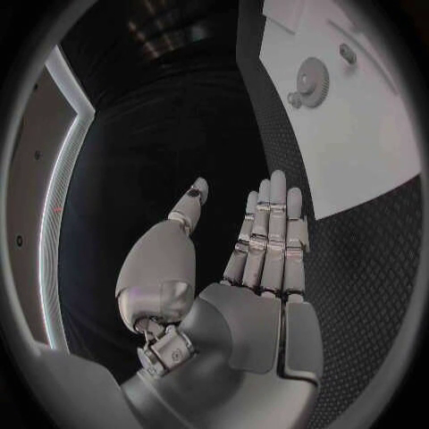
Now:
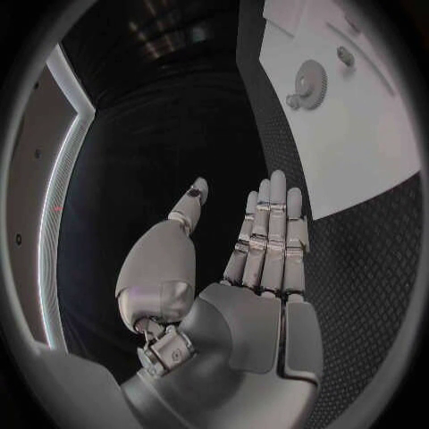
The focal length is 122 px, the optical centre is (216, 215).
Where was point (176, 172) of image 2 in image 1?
[176, 171]
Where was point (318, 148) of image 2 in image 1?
[320, 147]
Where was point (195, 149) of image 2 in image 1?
[195, 149]
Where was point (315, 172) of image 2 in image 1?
[316, 172]
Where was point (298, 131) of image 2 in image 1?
[299, 130]
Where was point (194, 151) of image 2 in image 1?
[194, 150]
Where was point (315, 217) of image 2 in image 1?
[317, 217]
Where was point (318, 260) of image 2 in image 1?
[320, 260]
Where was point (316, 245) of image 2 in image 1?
[319, 245]
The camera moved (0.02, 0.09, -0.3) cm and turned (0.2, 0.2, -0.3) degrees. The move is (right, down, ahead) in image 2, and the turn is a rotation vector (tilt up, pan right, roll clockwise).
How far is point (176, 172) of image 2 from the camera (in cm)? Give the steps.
Match in image 1: (176, 171)
Lens distortion: too large to triangulate
Depth by eye ≈ 61.6 cm
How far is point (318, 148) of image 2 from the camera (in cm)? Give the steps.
Match in image 1: (320, 147)
Lens distortion: too large to triangulate
Depth by eye ≈ 12.3 cm
